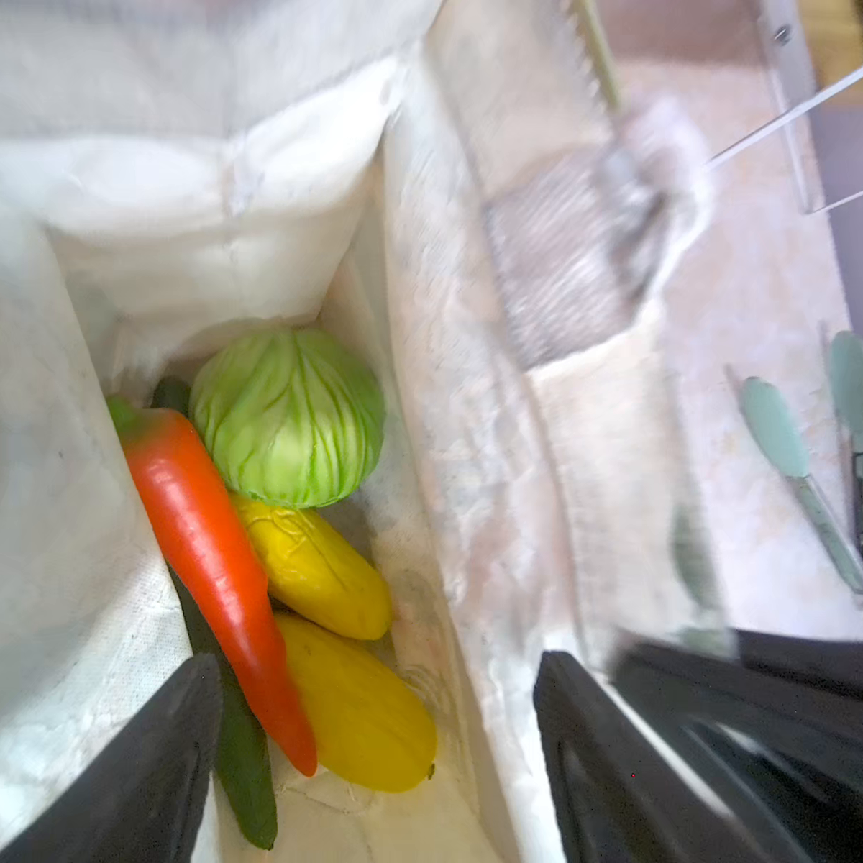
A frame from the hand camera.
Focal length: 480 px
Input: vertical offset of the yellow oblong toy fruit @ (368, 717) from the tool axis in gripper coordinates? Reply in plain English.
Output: For the arm to point straight at the yellow oblong toy fruit @ (368, 717), its up/down shift in the gripper's frame is 0.163 meters down.
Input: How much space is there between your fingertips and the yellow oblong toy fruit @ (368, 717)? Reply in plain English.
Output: About 0.191 meters from the yellow oblong toy fruit @ (368, 717).
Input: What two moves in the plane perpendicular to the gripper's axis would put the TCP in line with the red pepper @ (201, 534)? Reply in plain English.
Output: To center the red pepper @ (201, 534) on the tool axis, the gripper moves 0.073 meters left and 0.052 meters down.
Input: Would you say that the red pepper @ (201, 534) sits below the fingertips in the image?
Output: No.
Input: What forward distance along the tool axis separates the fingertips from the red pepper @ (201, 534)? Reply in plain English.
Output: 0.106 meters in the pointing direction.
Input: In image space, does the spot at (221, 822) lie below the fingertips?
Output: Yes.
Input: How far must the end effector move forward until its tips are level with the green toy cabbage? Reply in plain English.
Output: That'd be 0.140 meters.
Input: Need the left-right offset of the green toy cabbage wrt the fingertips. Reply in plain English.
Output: 0.037 meters left, approximately.
